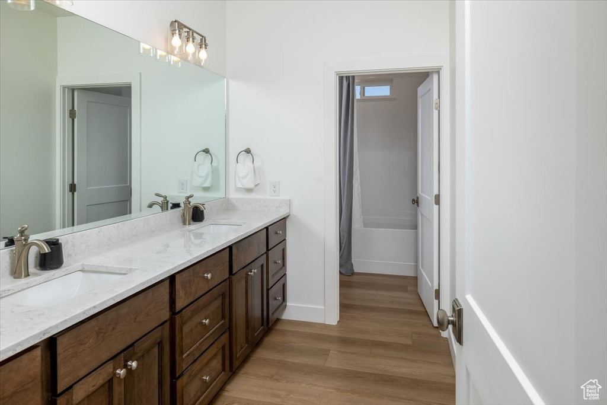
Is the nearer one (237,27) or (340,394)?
(340,394)

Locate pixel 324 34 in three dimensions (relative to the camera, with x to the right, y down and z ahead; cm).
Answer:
(16, -127, 301)

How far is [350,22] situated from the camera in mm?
2963

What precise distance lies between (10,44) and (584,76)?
72.2 inches

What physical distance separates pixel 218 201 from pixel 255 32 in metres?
1.36

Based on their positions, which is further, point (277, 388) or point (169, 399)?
point (277, 388)

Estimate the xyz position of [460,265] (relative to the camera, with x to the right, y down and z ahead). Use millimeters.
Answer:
(359, 145, 912)

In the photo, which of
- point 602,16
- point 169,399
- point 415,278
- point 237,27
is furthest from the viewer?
point 415,278

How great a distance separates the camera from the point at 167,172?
2.56m

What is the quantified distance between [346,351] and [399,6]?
2.44 meters

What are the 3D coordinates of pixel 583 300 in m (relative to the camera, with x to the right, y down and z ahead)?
(0.27, 0.09, 0.38)

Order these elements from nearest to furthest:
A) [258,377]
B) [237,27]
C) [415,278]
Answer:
[258,377] < [237,27] < [415,278]

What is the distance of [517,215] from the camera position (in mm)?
561

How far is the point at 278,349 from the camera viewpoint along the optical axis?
8.66ft

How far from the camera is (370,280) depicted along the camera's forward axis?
4141 millimetres

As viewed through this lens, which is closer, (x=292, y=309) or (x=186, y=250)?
(x=186, y=250)

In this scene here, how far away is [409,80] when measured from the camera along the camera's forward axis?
5.04 meters

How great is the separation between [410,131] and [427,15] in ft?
7.55

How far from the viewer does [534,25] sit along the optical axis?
496 mm

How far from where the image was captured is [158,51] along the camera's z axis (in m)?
2.43

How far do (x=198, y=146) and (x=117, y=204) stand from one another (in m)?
0.94

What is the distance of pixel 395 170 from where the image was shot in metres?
5.14

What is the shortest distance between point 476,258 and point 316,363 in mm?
1899
